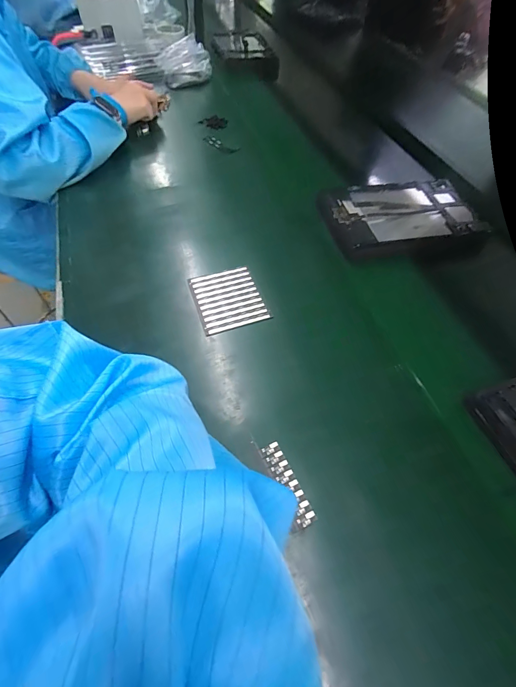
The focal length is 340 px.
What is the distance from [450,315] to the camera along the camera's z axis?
0.494 meters

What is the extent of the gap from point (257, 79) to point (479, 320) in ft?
2.939

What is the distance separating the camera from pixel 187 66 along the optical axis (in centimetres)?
80.5

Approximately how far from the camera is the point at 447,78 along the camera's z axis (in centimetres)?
104.3

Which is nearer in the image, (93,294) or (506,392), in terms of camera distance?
(506,392)

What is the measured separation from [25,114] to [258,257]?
39.6cm

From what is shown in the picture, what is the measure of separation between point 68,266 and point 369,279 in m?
0.432

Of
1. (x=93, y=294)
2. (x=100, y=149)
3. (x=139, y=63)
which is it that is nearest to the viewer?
(x=93, y=294)

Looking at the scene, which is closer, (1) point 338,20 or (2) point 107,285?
(2) point 107,285

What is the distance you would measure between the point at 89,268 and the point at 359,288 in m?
0.391

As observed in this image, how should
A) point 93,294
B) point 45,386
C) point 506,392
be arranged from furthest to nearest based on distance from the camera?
point 93,294 > point 506,392 > point 45,386

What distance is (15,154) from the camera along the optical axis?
19.95 inches

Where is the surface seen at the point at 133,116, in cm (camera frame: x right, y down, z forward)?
(-23.8, -43.4, 64.0)

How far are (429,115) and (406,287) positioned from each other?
1037mm

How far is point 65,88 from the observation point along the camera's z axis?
71.0 cm

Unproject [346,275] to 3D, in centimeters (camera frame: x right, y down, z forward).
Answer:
(13.0, -10.1, 49.3)

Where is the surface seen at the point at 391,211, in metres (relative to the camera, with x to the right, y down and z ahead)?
(0.216, -0.215, 0.543)

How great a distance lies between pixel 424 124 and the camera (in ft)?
3.894

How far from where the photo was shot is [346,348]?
51.2 centimetres

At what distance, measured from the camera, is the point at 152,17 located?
106.7 centimetres

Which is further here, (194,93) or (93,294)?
(194,93)

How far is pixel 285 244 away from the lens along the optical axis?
0.547 meters

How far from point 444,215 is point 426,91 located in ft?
2.868
